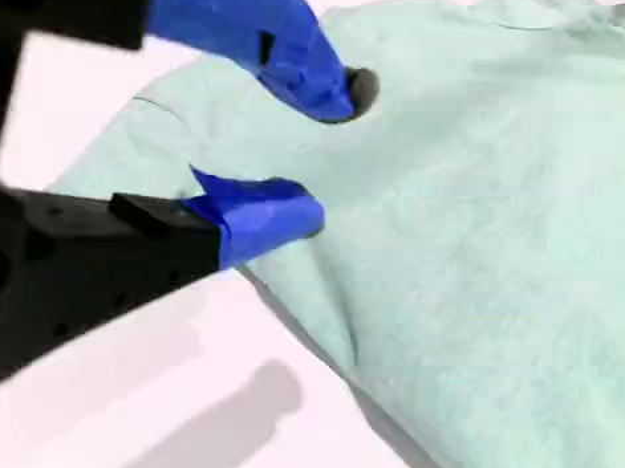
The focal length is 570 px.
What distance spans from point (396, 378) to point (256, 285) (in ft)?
0.167

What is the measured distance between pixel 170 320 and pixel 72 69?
0.601 feet

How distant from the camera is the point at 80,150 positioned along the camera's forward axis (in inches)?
9.13

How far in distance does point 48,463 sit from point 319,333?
68mm

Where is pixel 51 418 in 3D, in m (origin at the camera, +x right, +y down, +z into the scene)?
(-0.060, 0.047, 0.144)

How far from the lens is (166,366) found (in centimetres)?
15.2

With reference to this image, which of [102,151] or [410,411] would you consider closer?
[410,411]

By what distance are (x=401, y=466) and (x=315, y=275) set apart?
0.066 m

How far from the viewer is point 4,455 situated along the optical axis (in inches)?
5.44

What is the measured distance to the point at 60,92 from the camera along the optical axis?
270 mm

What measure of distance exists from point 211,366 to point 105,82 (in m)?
0.183

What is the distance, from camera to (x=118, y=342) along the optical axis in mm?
158

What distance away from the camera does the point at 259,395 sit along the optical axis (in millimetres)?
143

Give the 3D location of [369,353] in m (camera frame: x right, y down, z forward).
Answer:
(0.015, 0.035, 0.152)

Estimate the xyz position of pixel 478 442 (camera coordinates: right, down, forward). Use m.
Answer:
(0.039, 0.053, 0.131)

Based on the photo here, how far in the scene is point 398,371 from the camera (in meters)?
0.147

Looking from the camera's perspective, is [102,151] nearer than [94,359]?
No

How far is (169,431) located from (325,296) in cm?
5.6

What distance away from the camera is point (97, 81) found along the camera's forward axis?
27.7 cm

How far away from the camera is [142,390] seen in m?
0.147
